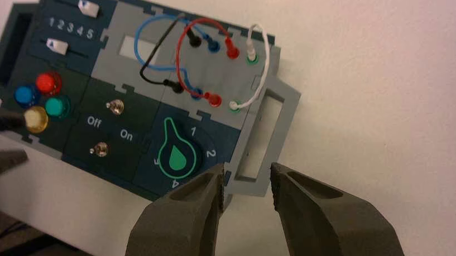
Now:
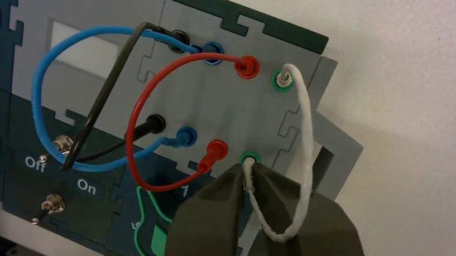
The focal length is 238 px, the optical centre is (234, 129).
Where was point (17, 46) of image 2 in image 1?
[101, 49]
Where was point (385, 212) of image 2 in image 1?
[342, 175]
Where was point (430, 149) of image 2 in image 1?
[363, 123]
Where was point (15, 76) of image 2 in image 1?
[95, 66]
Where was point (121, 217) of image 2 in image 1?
[147, 155]
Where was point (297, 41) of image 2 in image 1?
[258, 38]
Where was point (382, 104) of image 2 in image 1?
[326, 93]
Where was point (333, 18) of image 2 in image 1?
[288, 43]
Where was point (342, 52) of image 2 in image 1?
[295, 62]
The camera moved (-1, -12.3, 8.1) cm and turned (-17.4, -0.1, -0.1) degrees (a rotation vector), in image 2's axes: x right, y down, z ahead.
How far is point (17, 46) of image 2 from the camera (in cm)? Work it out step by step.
Match in image 1: (101, 49)
Lens distortion: small
Corrected for the turn = (101, 49) rotated by (17.4, 0.1, 0.1) degrees = (79, -44)
Shift in y = -44 - 46 = -90 px
Pixels from centre = -44 - 129 = -173 px
Depth = (focal length · move down - pixels from centre · move ahead) / shift = (238 · (-12.3) - (-173) · 8.1) / (-90) = (-2927.4 - (-1401.3)) / (-90) = -1526.1 / (-90) = 17.0 cm
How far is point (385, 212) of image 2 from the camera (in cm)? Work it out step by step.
Match in image 1: (342, 175)
Lens distortion: small
Corrected for the turn = (342, 175) rotated by (17.4, 0.1, 0.1) degrees = (341, 102)
Shift in y = 102 - 212 = -110 px
Pixels from centre = 102 - 129 = -27 px
Depth = (focal length · move down - pixels from centre · move ahead) / shift = (238 · (-12.3) - (-27) · 8.1) / (-110) = (-2927.4 - (-218.7)) / (-110) = -2708.7 / (-110) = 24.6 cm
